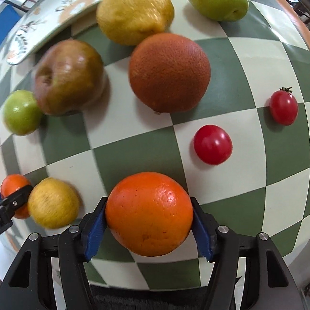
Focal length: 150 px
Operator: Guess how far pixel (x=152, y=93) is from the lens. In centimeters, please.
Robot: 7.8 cm
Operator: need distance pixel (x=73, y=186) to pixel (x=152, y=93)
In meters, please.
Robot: 0.127 m
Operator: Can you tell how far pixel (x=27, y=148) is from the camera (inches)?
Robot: 5.7 in
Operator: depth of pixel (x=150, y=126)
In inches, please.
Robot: 4.6 in
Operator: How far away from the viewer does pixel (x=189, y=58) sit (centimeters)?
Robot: 6.4 cm
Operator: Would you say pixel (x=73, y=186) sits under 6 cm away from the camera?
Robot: nope
